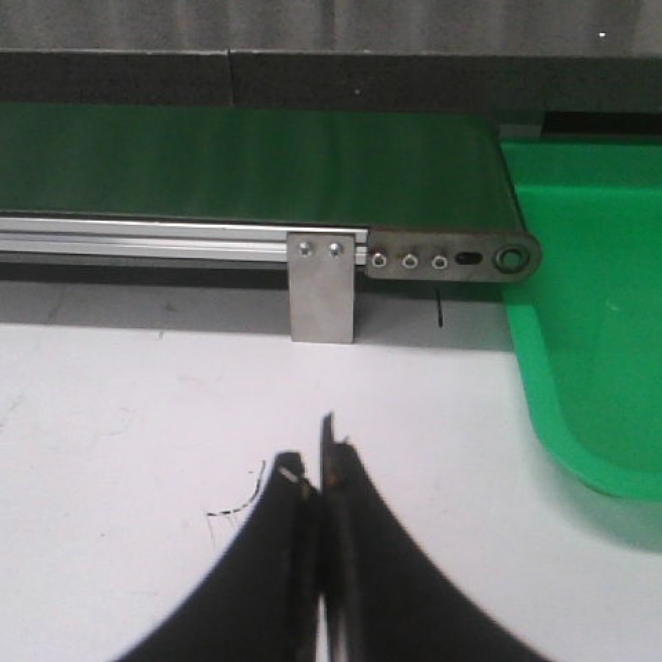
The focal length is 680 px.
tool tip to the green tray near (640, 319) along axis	0.253 meters
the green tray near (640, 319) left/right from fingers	0.179 meters right
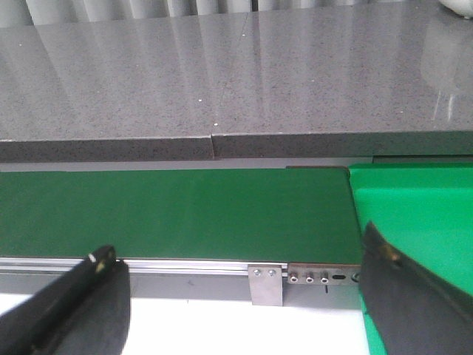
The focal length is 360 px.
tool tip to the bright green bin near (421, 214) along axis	0.333 meters
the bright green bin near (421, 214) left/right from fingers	0.240 meters right
